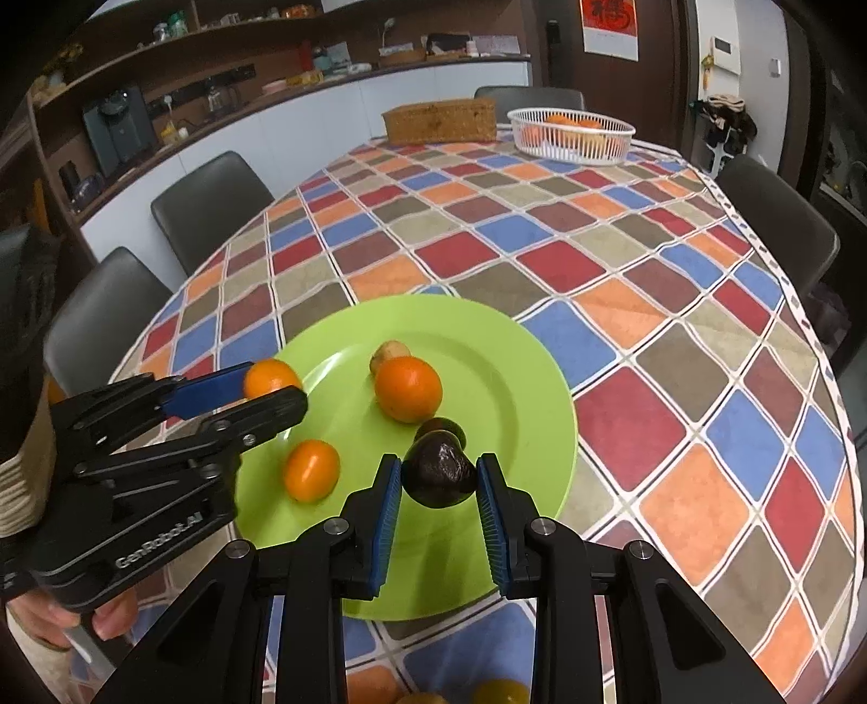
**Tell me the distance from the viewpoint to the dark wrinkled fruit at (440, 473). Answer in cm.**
10.9 centimetres

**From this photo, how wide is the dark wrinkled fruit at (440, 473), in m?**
0.025 metres

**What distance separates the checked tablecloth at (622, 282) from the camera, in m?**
0.266 metres

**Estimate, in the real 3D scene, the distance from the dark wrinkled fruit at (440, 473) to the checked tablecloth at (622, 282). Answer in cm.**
25.8 centimetres

